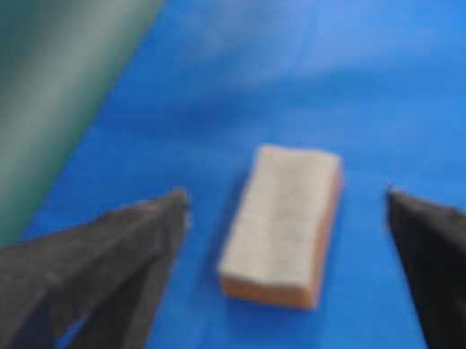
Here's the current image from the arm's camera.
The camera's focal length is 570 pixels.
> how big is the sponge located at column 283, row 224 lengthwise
101 mm.
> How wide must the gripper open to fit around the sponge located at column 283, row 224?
62 mm.
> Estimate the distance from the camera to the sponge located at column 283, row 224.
335 mm.
